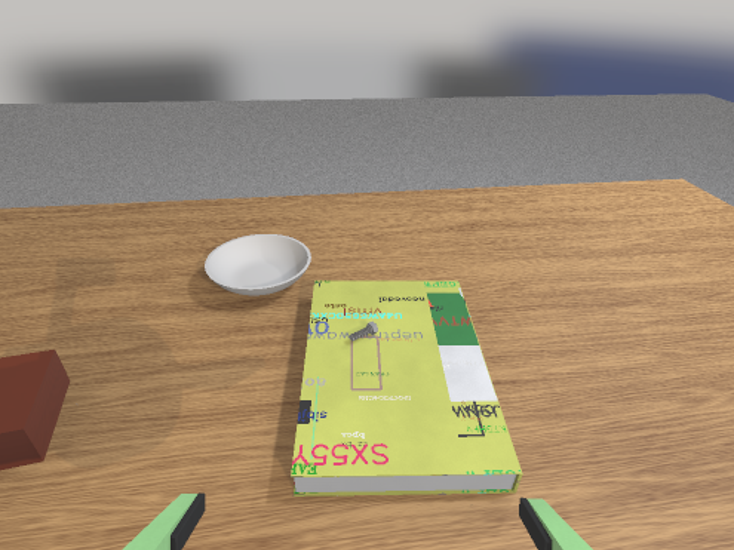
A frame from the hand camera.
Q: Between the bowl at (258, 264) and the bolt at (365, 331), which is at greater depth?
A: bowl
Q: distance the bowl at (258, 264) and the bolt at (365, 331)
Answer in m.
A: 0.176
Q: Checking: how far is the block at (24, 406) from my camera right now (m)?
A: 0.295
